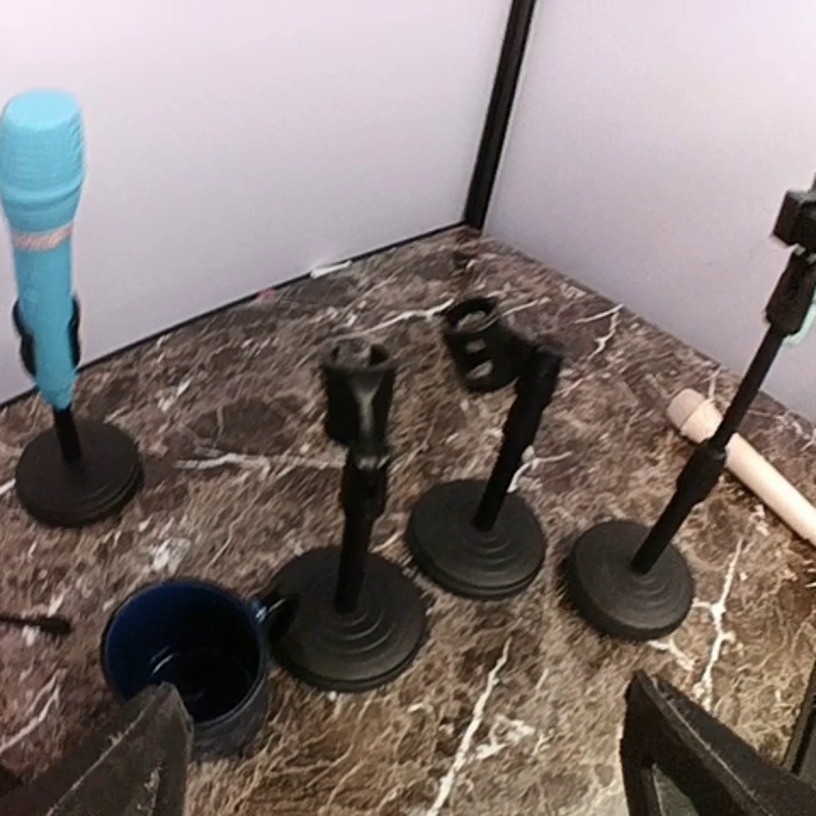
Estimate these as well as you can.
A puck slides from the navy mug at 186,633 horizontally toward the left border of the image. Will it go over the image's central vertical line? no
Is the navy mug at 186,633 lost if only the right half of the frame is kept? yes
